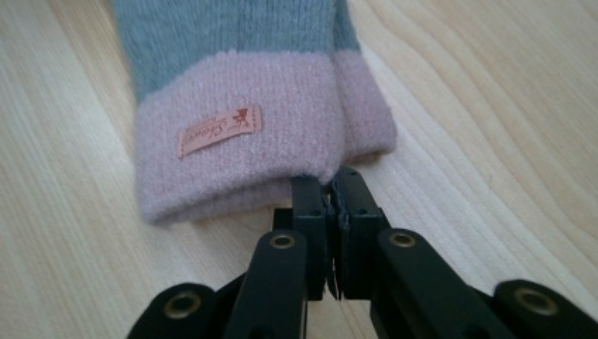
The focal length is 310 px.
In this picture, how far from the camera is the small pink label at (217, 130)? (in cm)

approx. 11.5cm

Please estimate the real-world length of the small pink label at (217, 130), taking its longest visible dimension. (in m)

approx. 0.034m

